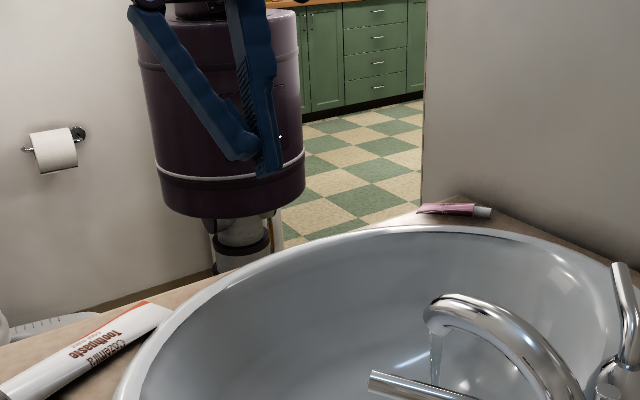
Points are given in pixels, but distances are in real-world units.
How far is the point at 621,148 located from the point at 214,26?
60.1 cm

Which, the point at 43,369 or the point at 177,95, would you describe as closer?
the point at 43,369

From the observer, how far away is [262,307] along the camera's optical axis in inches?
23.23

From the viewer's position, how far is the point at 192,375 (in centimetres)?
50.7

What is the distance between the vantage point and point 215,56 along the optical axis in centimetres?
87.3

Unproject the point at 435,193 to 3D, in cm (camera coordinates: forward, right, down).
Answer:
(83.3, 17.7, -1.0)

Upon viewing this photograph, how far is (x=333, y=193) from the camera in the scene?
2.85 m

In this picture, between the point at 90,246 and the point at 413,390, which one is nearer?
the point at 413,390

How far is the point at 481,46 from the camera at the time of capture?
0.69 meters

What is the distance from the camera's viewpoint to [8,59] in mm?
1458

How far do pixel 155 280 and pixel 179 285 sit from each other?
0.299 ft

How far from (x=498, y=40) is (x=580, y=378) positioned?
1.303 feet

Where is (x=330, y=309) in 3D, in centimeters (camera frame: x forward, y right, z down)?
(63.9, 1.2, 12.9)

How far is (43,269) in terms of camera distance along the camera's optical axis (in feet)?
5.53

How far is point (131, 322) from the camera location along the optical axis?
521 mm

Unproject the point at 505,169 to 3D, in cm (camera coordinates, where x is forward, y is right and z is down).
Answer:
(70.3, 23.9, -3.9)

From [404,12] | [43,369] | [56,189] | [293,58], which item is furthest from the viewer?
[404,12]

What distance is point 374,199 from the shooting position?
275.0 cm

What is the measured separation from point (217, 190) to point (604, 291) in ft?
2.10

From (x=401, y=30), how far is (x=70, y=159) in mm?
3247

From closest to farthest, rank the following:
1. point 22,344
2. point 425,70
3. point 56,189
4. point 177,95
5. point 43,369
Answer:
point 43,369
point 22,344
point 425,70
point 177,95
point 56,189

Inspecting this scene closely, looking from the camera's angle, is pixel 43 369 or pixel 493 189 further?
pixel 493 189

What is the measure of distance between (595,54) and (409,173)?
250.5 cm
